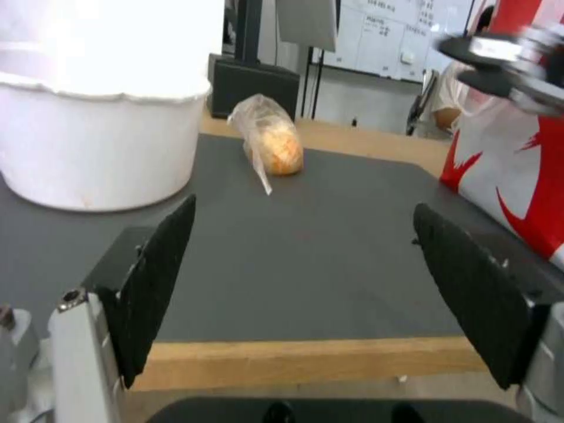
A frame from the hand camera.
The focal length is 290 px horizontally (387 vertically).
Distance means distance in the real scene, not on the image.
Q: how far away is the spot at (x=200, y=51) from the spot at (x=307, y=139)
A: 13.5in
Q: Find the distance between the spot at (x=360, y=118) and the camera.
A: 128.6in
Q: Is it the spot at (x=197, y=352) or the spot at (x=385, y=67) that's farther from the camera?
A: the spot at (x=385, y=67)
Q: 50in — is the spot at (x=307, y=139) closer than that to the camera?
A: yes
Q: Taking 50in as the threshold, is the spot at (x=200, y=51) beyond it from the camera?
A: no
Q: What's the z-distance of the spot at (x=503, y=316) from the camera?
A: 3.2in
Q: Along the viewing direction, how far away is the spot at (x=77, y=297)?
A: 2.9in
Q: What is the Euclidean distance between the spot at (x=503, y=316) and the spot at (x=360, y=118)?
A: 133.8in
